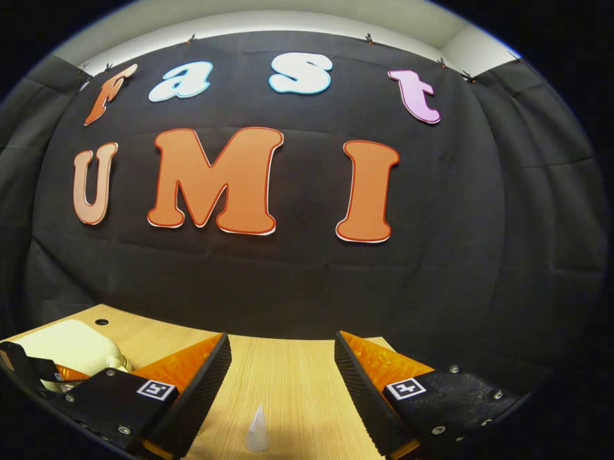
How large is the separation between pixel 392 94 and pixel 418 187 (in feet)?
1.065

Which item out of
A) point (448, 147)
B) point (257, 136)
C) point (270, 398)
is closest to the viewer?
point (270, 398)

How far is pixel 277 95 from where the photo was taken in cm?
48.8

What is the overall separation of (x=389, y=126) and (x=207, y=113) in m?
0.491

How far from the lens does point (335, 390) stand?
0.371 meters

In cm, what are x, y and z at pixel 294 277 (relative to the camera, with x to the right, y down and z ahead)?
(-3.0, 13.6, 55.4)

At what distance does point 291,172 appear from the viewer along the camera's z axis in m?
0.508

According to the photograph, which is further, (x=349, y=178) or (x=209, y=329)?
(x=209, y=329)

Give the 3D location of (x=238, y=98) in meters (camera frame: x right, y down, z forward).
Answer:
(-0.169, -0.407, 0.481)

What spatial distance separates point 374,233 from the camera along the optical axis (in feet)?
1.813

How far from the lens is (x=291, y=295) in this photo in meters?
0.566

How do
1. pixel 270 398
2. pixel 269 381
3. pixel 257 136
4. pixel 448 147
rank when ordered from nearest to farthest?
pixel 270 398
pixel 269 381
pixel 257 136
pixel 448 147

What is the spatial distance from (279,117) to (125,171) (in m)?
0.471

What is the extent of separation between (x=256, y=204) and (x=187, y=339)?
49.2 cm

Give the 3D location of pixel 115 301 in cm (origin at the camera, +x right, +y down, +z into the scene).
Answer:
(-66.1, 28.5, 51.7)

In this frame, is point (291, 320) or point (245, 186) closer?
point (245, 186)

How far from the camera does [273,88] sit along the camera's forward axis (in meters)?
0.485

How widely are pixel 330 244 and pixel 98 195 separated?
729 millimetres

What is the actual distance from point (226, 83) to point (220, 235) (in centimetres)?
50.1

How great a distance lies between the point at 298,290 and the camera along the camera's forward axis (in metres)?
0.564

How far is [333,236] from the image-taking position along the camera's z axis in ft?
1.784

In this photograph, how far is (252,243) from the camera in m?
0.524

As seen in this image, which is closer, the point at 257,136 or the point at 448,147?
the point at 257,136
